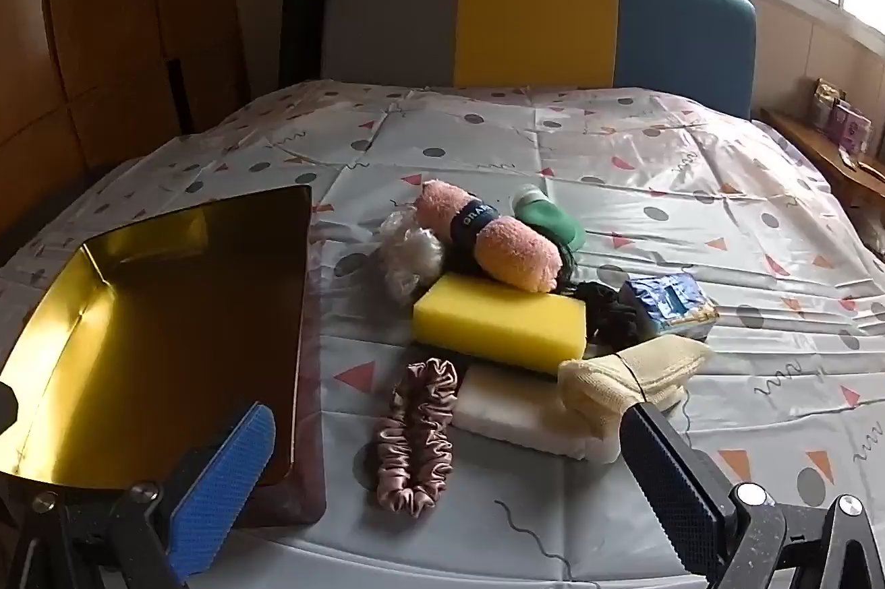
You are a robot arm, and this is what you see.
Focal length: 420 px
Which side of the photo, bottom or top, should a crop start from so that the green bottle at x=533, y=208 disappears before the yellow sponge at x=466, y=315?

Top

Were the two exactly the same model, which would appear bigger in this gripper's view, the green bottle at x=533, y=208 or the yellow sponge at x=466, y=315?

The yellow sponge

